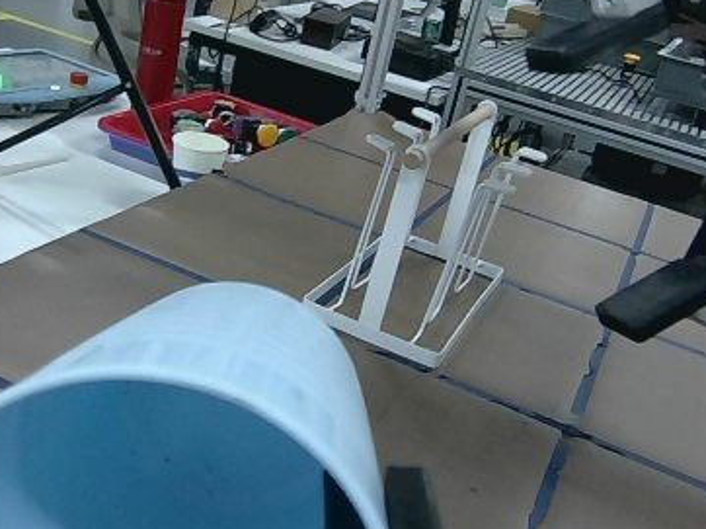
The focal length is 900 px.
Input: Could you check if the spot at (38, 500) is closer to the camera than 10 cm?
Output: No
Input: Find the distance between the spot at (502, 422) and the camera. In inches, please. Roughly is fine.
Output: Roughly 28 in from the viewpoint.
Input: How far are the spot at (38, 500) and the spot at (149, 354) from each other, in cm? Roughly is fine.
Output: It's about 5 cm.
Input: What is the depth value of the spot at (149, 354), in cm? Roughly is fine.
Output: Looks like 13 cm.
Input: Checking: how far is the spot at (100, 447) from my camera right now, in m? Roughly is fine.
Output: I'd estimate 0.19 m.
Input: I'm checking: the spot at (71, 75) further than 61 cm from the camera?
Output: Yes
